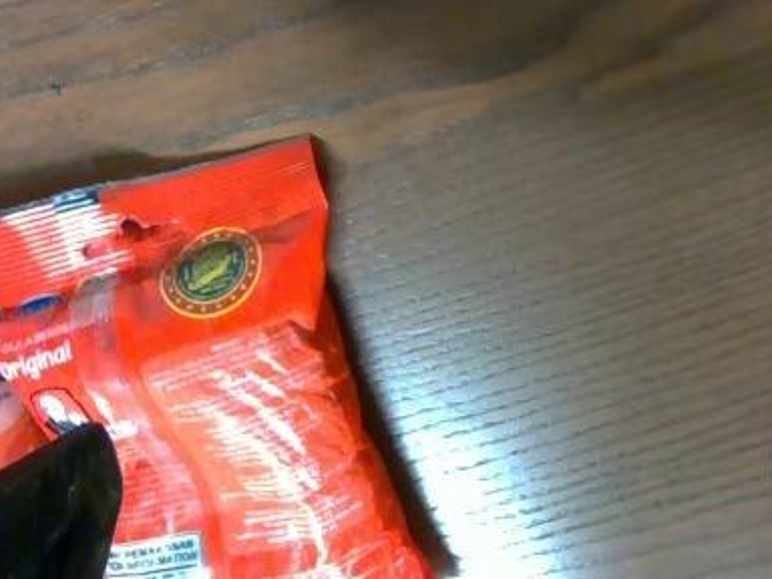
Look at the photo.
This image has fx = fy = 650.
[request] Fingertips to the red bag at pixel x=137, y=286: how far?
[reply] 12 cm
